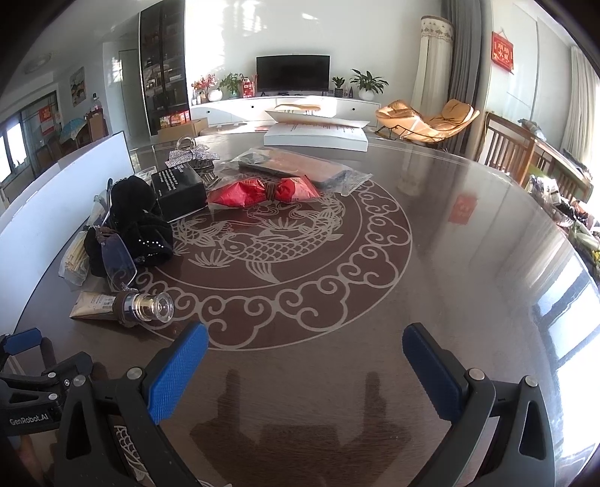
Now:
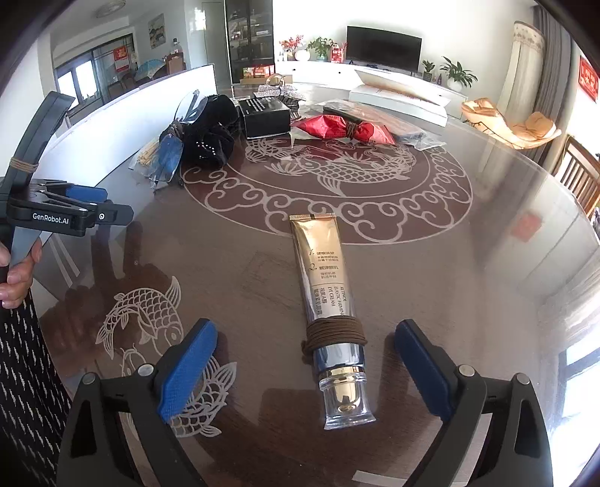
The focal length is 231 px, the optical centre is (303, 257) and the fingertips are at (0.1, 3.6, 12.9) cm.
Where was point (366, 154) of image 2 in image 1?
[292, 216]
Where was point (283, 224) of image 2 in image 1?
[225, 336]
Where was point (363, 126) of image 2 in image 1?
[283, 185]
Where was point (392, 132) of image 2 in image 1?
[315, 181]
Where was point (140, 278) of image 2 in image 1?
[110, 420]
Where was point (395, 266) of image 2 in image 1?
[347, 352]
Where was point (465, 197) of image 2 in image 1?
[404, 236]
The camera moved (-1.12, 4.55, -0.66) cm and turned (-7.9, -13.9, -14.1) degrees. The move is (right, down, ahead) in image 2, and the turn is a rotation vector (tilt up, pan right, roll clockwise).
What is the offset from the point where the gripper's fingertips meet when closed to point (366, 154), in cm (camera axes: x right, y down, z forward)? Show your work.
Same point in image 1: (292, 216)
Lens distortion: too large to triangulate
Depth by eye ≈ 23.2 cm
Right of the camera ≈ 7.0 cm
Down from the camera ≈ -11.5 cm
From the fingertips = (right, down, depth) - fingertips = (7.0, -11.5, 23.2) - (0.1, 3.6, 12.9) = (6.9, -15.1, 10.3) cm
Between the fingers? no
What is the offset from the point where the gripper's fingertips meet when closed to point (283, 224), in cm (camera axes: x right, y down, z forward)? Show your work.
Same point in image 1: (225, 336)
Lens distortion: small
Corrected for the turn = (225, 336) rotated by (7.9, 13.9, 14.1) degrees = (273, 286)
Disparity in y = 286 - 224 = 62 px
Pixels from centre = 286 - 257 = 29 px
Depth = (focal length · move down - pixels from centre · move ahead) / disparity = (231 · 4.55 - 29 · (-0.66)) / 62 = (1051.05 - (-19.14)) / 62 = 1070.19 / 62 = 17.3 cm
Right of the camera = (x - centre x) · depth / focal length = (283 - 303) · 17.3 / 231 = -1.5 cm
Down from the camera = (y - centre y) · depth / focal length = (224 - 257) · 17.3 / 231 = -2.5 cm
From the fingertips = (right, down, depth) - fingertips = (-1.5, -2.5, 17.3) - (0.1, 3.6, 12.9) = (-1.6, -6.1, 4.4) cm
Between the fingers? no
